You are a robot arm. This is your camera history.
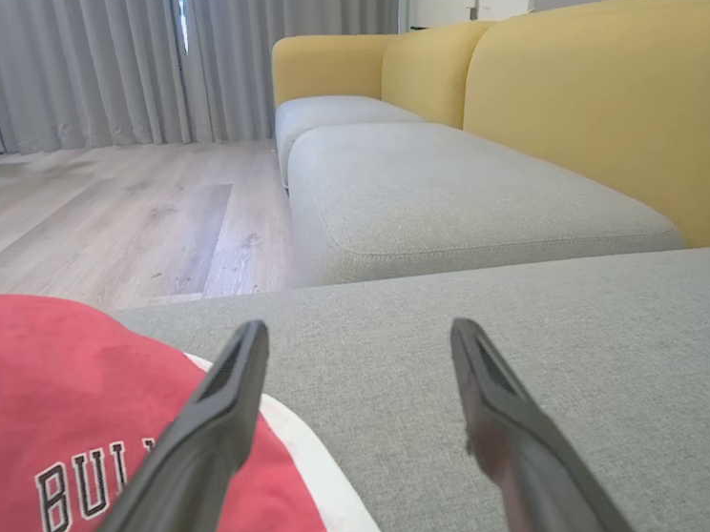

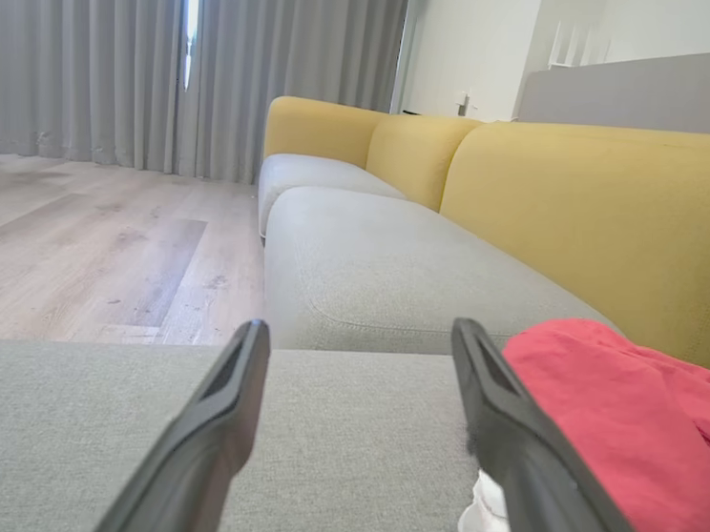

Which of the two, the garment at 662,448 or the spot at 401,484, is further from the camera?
The spot at 401,484.
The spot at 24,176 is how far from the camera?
259.8cm.
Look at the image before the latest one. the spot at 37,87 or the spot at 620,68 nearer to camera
The spot at 620,68.
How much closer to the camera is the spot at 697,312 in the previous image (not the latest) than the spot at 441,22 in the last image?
240.6cm.
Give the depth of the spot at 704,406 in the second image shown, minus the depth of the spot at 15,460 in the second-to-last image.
10.6cm.
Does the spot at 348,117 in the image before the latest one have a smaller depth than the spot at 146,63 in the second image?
Yes.
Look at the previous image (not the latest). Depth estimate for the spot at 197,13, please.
317.1cm.
